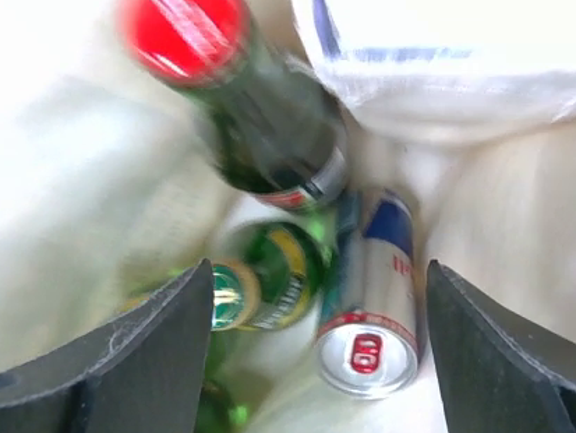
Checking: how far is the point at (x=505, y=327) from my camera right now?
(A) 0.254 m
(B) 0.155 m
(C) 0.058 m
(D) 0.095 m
D
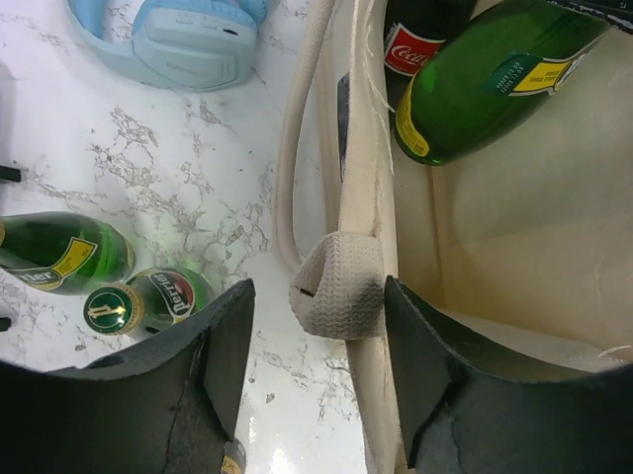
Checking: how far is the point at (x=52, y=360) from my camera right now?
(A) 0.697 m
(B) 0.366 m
B
